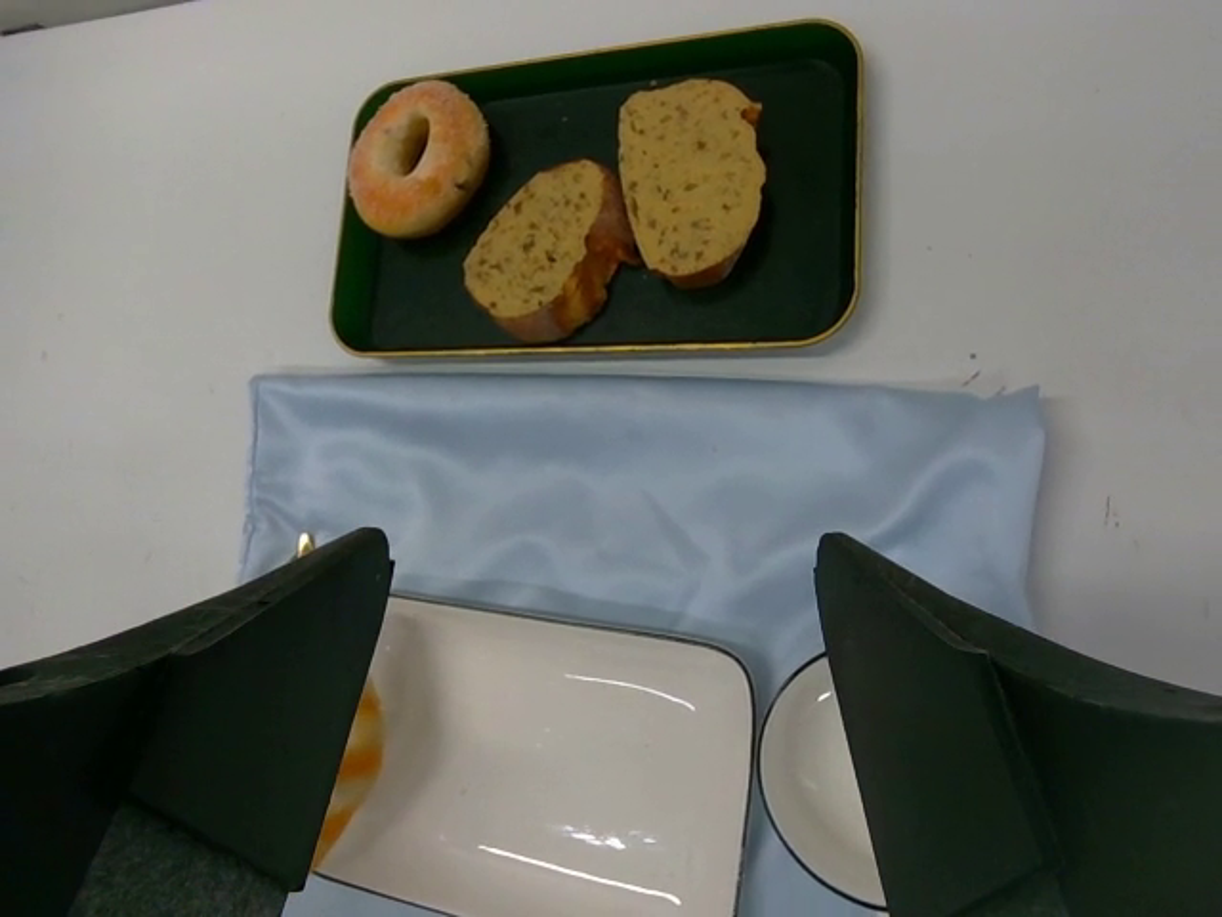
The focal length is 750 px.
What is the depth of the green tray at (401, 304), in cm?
44.8
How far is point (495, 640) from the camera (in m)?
0.395
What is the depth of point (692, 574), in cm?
38.5
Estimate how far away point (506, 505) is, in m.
0.425
